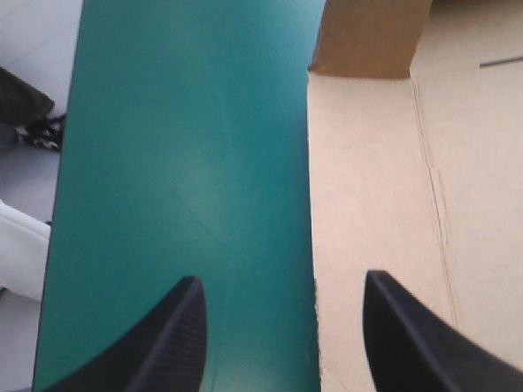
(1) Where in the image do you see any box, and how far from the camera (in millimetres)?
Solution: column 443, row 176, 366 millimeters
